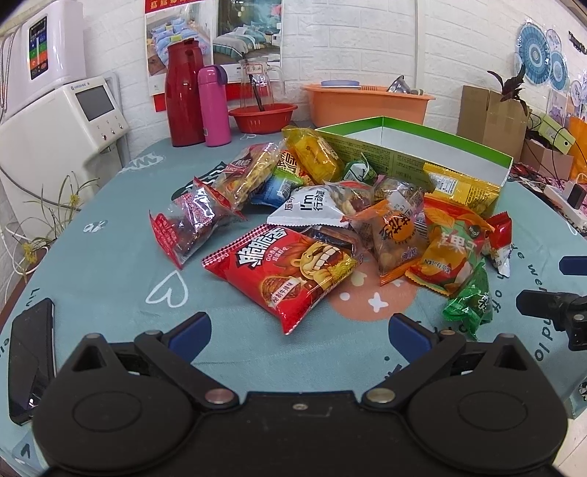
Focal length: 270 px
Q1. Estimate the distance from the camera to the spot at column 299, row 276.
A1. 20.5 centimetres

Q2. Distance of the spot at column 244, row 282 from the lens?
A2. 20.7 centimetres

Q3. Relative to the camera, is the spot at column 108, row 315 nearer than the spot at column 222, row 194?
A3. yes

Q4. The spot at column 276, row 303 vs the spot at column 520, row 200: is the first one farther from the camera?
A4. no

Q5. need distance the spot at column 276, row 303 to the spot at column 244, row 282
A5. 3.7 centimetres

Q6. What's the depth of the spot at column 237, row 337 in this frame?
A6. 19.1 centimetres

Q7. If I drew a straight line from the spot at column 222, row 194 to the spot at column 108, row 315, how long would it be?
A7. 18.1 centimetres

